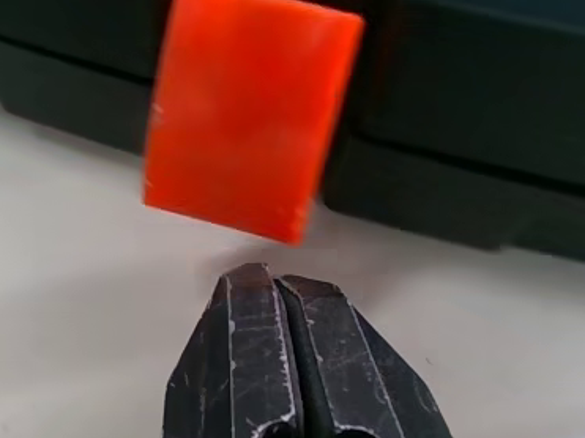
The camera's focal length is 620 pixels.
**Is the surface at (582, 374) more remote from the camera than the small orange latch seen at (251, 106)?**
Yes.

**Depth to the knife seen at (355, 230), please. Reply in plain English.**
No knife in view, so I can't say.

